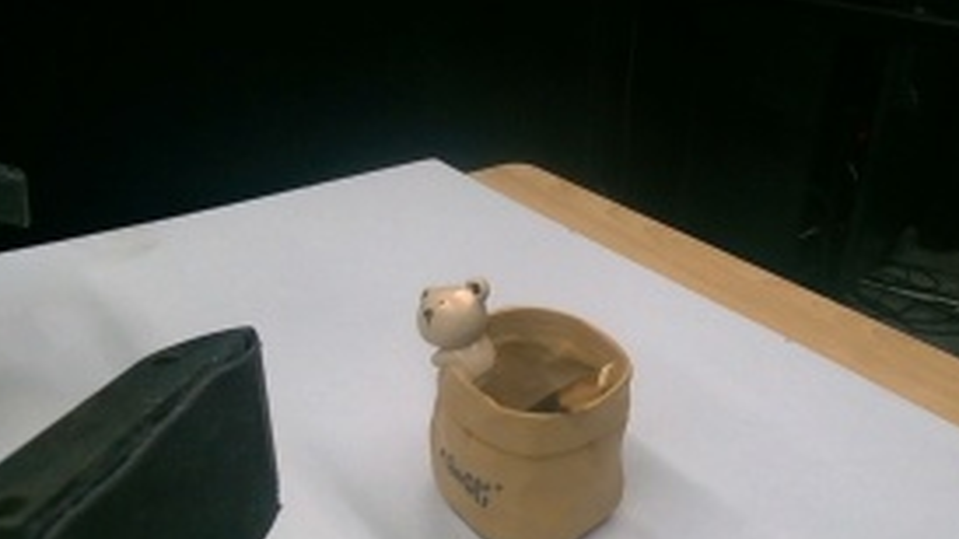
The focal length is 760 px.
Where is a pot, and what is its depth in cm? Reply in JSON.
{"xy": [530, 449], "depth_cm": 27.5}
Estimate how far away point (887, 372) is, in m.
0.47
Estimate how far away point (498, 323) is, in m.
0.33
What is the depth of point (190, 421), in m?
0.07
